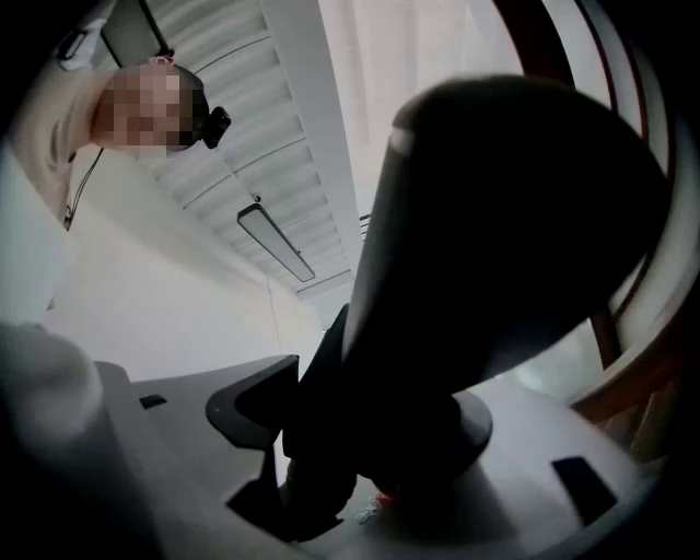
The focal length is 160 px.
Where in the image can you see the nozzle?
(491, 219)

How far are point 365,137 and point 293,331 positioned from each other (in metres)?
2.867

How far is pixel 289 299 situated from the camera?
8.520 feet

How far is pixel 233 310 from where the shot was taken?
127.2cm

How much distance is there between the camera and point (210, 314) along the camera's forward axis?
3.268 feet

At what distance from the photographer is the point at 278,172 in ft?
3.718

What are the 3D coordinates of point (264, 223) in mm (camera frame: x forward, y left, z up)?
(1097, 628, 390)

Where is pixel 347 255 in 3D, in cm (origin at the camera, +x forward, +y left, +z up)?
(247.1, 4.6, 32.8)

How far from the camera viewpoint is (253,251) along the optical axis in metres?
1.770

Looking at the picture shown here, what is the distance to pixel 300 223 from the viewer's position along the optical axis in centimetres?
171.5

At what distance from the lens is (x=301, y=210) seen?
1568mm

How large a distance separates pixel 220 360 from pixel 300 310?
196.2 cm

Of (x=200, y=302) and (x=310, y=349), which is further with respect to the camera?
(x=310, y=349)

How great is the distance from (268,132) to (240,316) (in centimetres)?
148.7

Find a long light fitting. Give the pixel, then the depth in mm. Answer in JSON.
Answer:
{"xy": [277, 244], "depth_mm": 1327}

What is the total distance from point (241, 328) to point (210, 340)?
1.219 feet

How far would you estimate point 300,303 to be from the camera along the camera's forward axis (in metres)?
2.996

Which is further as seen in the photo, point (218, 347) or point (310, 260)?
point (310, 260)

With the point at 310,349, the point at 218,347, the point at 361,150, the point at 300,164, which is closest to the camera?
the point at 218,347
